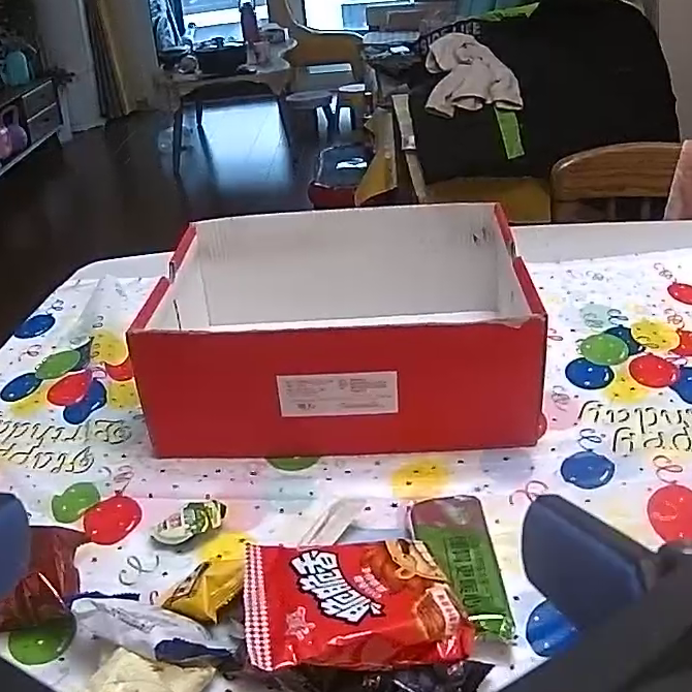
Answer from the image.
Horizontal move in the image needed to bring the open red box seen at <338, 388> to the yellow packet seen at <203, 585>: left.
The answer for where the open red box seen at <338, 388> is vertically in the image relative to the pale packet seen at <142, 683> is up.
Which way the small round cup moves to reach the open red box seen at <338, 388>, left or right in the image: right.
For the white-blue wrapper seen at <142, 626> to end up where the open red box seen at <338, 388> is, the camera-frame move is 0.110 meters to the right, 0.111 meters up and 0.150 meters forward.
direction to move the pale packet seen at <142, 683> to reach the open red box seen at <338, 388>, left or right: right
